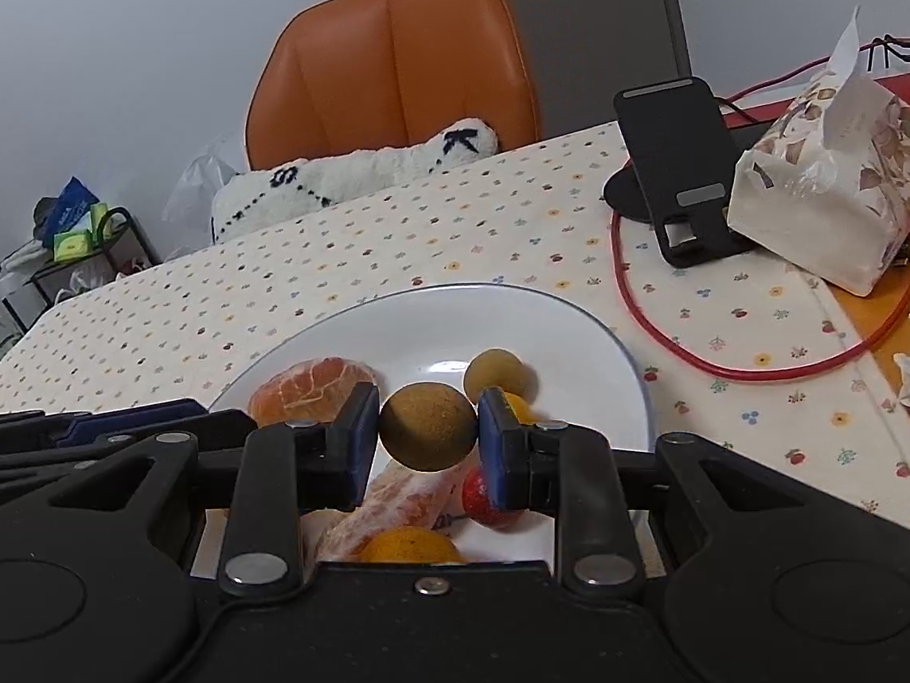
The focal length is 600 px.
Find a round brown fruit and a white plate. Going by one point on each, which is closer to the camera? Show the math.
Round brown fruit: at (425, 421), depth ≈ 13.0 cm
White plate: at (412, 335), depth ≈ 29.4 cm
Depths: 13.0 < 29.4
Closer to the camera: round brown fruit
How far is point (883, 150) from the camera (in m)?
0.252
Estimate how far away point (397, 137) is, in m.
0.856
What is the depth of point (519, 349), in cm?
26.5
